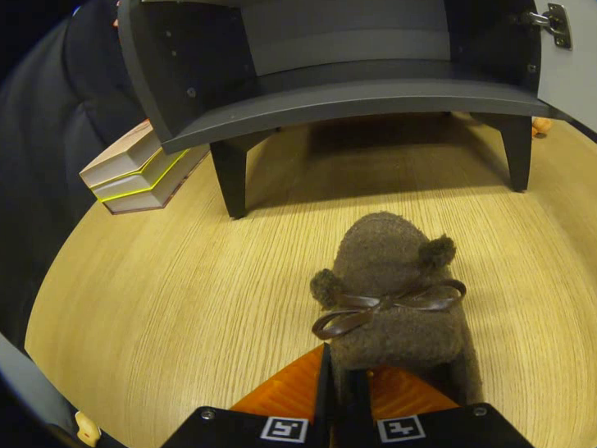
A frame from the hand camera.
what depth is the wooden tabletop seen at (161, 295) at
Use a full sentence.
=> From where the picture was taken, the wooden tabletop seen at (161, 295) is about 23.1 cm away.
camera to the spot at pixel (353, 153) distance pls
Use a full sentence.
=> The depth of the spot at pixel (353, 153) is 32.5 cm.
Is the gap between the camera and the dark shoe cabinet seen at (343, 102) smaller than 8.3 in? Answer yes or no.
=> Yes
